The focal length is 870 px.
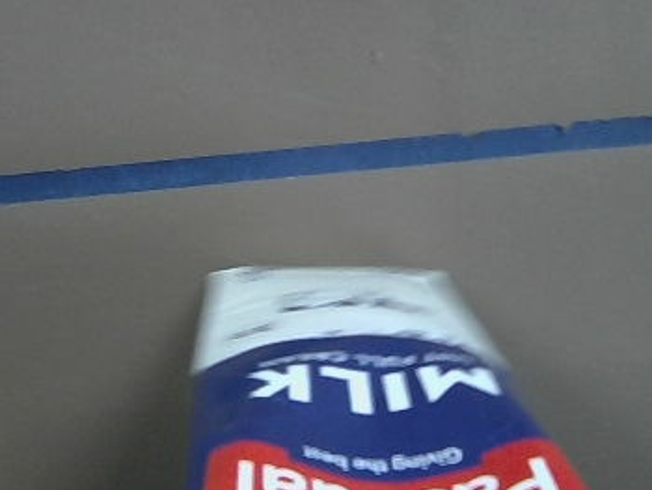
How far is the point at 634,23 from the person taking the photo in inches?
11.18

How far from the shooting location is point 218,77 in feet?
0.936

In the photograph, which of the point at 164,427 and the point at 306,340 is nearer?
the point at 306,340

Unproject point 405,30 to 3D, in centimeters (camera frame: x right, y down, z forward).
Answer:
(2.6, -7.1, 28.3)

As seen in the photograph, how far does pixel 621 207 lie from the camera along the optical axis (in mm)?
295

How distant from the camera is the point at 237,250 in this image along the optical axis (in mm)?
296

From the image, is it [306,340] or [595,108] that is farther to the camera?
[595,108]

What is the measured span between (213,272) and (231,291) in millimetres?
26

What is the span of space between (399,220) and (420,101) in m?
0.041

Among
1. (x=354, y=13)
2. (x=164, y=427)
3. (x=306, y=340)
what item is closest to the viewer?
(x=306, y=340)

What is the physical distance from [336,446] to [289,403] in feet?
0.057

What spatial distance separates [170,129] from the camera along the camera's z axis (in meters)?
0.288

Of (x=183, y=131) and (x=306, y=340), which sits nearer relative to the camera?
(x=306, y=340)

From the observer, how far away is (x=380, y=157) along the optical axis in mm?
291

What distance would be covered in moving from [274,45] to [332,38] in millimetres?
19

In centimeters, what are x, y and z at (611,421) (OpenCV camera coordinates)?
(10.0, 6.1, 30.9)

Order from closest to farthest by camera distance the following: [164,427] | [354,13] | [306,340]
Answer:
[306,340]
[354,13]
[164,427]

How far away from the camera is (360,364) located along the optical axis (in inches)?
8.14

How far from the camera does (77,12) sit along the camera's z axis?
28.1 cm

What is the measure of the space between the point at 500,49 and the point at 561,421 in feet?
0.430

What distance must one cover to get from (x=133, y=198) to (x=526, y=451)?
0.167 metres

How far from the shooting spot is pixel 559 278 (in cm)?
29.9

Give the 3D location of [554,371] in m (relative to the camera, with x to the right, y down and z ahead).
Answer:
(0.079, 0.044, 0.305)
